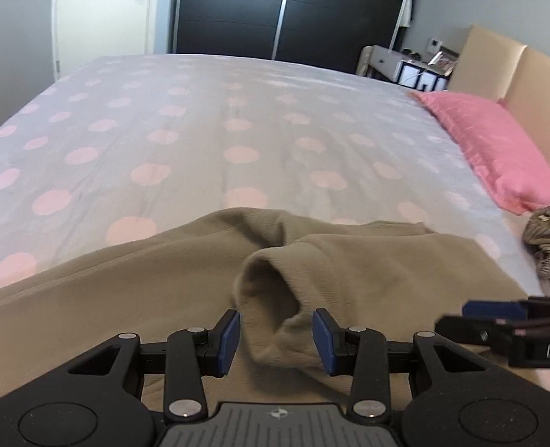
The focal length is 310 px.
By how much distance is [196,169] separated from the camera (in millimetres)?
559

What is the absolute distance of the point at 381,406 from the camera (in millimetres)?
59

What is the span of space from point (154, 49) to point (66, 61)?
735 millimetres

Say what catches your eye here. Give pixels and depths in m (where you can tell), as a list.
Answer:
- pink pillow (495,146): 0.834 m
- beige fleece garment (361,264): 0.329 m
- headboard (546,88)
- polka-dot bed (235,130): 0.702 m
- loose cuff (272,289): 0.310 m
- bedspread (201,138): 0.648 m

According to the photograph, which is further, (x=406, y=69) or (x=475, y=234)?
(x=406, y=69)

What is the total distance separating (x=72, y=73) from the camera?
37.89 inches

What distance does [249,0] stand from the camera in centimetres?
182.2

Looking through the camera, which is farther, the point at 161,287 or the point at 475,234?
the point at 475,234

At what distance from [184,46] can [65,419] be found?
244.2 centimetres

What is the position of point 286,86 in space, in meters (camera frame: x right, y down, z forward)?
(0.038, -0.477, 1.027)

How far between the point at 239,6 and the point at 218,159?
6.247ft

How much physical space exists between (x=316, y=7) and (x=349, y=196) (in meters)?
2.023

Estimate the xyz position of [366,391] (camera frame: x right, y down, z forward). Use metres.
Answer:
(0.022, 0.040, 0.066)

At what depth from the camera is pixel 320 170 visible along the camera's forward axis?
0.631m

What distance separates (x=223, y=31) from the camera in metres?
1.959

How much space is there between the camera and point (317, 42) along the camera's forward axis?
207.9 cm

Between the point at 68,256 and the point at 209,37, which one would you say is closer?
the point at 68,256

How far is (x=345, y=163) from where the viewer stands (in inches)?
26.56
